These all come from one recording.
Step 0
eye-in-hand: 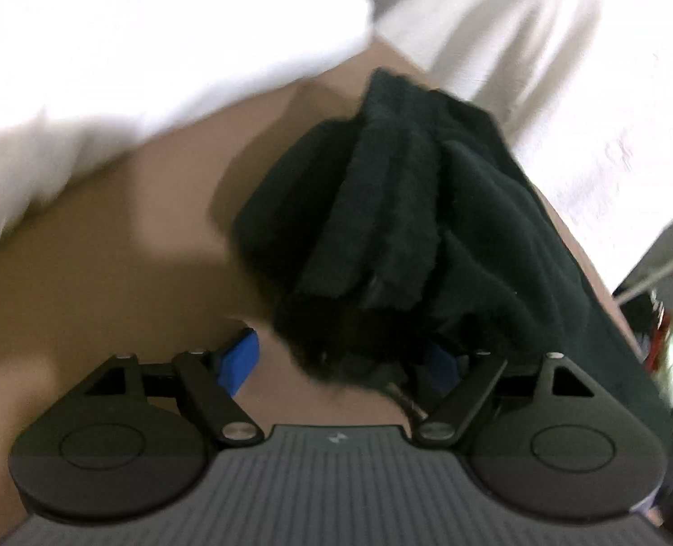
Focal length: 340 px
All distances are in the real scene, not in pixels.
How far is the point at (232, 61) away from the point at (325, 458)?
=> 22.5cm
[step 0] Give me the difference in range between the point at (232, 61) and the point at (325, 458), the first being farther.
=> 12.7cm
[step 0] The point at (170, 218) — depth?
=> 16.1cm
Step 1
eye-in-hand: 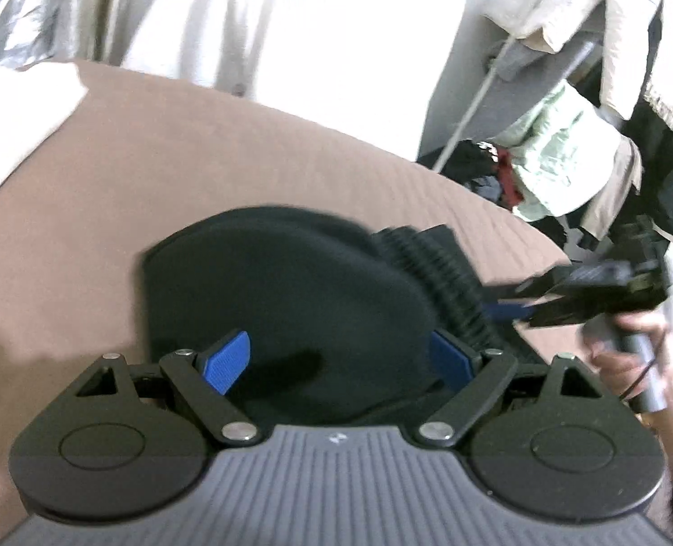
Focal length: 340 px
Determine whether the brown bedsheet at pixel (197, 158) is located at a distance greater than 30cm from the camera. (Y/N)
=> Y
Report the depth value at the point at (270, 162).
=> 46.0cm
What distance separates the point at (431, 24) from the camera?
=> 64.7cm
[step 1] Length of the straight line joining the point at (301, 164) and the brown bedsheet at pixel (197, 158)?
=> 15.8cm
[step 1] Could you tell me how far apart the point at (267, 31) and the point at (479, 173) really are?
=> 78.6cm
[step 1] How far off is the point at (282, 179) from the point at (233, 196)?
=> 8.8cm
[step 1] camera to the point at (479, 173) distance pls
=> 101.9cm
